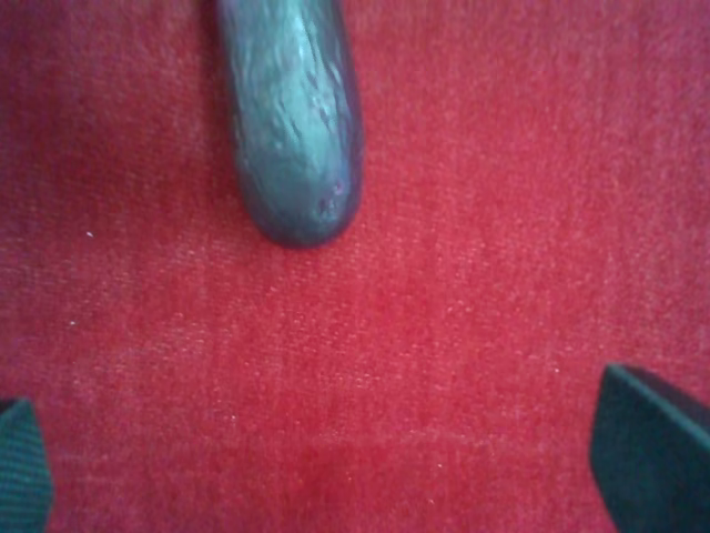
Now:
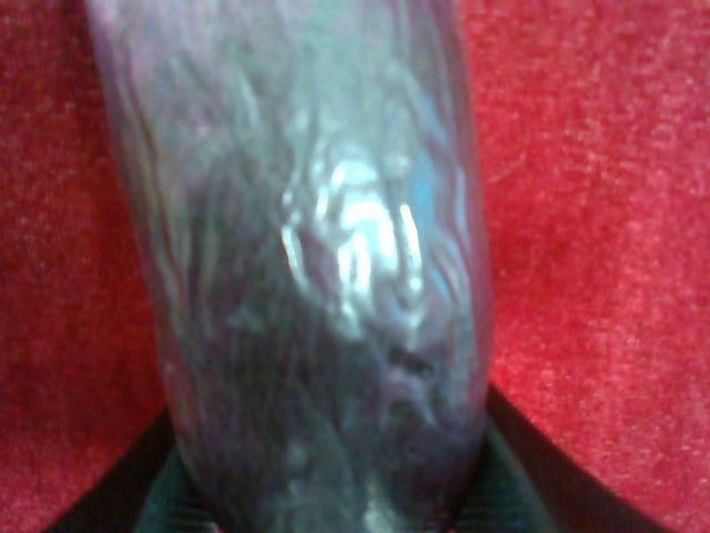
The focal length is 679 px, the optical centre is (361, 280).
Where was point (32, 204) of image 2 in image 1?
[175, 97]
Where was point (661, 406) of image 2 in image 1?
[476, 215]
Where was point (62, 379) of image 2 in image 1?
[178, 186]
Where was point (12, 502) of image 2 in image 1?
[146, 258]
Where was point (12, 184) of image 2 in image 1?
[168, 88]
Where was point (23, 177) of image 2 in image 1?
[173, 85]
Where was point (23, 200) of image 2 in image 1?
[171, 95]
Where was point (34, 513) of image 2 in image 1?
[156, 266]
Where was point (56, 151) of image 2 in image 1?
[187, 73]
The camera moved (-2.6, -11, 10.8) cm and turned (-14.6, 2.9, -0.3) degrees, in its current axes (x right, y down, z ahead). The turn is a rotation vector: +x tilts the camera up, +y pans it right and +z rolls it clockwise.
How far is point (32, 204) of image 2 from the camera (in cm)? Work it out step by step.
In image 1: (175, 97)
Lens distortion: small
With the camera's turn undone = (175, 97) rotated by (14.6, -2.9, 0.3) degrees = (116, -113)
Parallax in y = -113 - 204 = -317 px
Pixels from centre = -113 - 280 = -393 px
Depth = (focal length × move down - pixels from centre × move ahead) / parallax = (679 × (-11) - (-393) × 10.8) / (-317) = (-7469 - (-4244.4)) / (-317) = -3224.6 / (-317) = 10.2 cm
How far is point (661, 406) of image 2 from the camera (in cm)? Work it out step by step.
In image 1: (476, 215)
Lens distortion: small
With the camera's turn undone = (476, 215) rotated by (14.6, -2.9, 0.3) degrees = (447, 34)
Parallax in y = 34 - 406 = -372 px
Pixels from centre = 34 - 280 = -246 px
Depth = (focal length × move down - pixels from centre × move ahead) / parallax = (679 × (-11) - (-246) × 10.8) / (-372) = (-7469 - (-2656.8)) / (-372) = -4812.2 / (-372) = 12.9 cm
